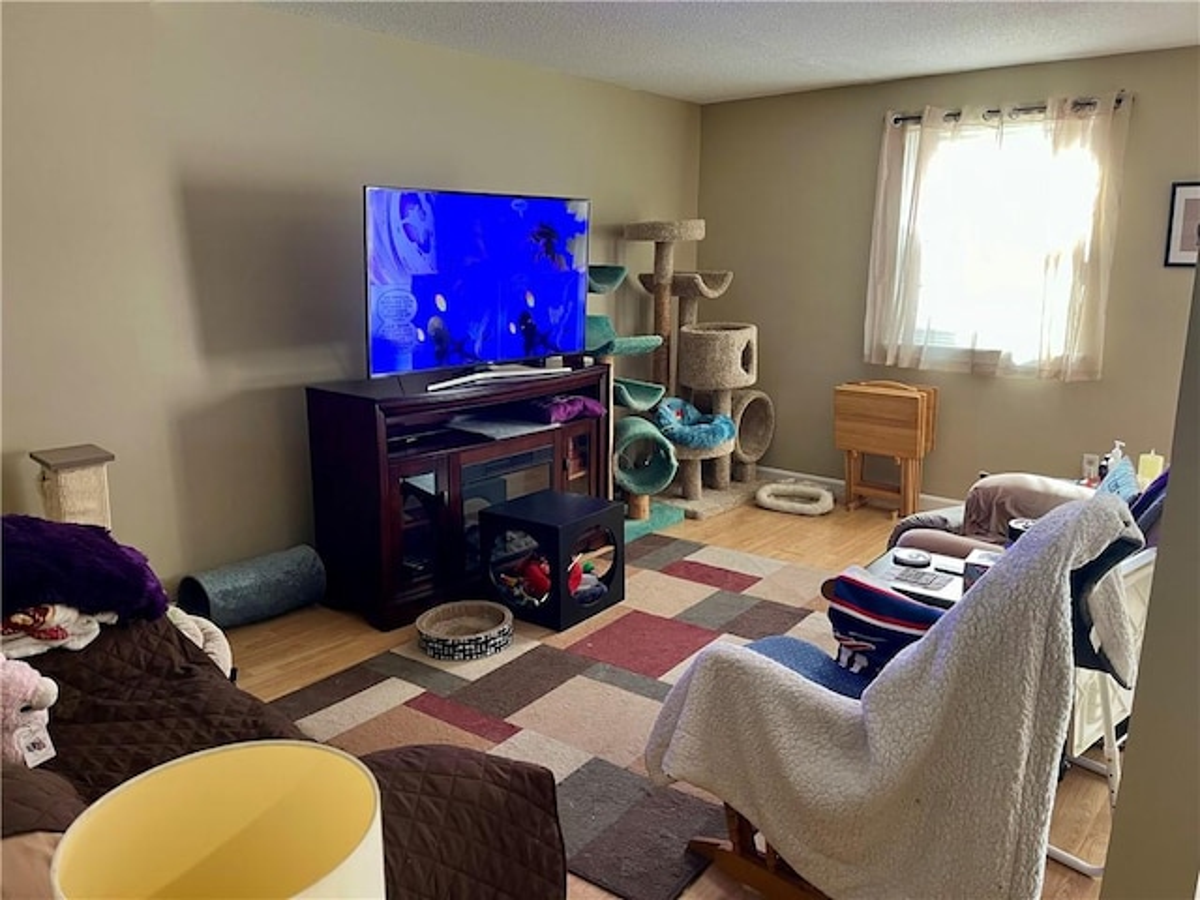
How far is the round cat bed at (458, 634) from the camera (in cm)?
314.5
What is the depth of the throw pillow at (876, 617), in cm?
198.1
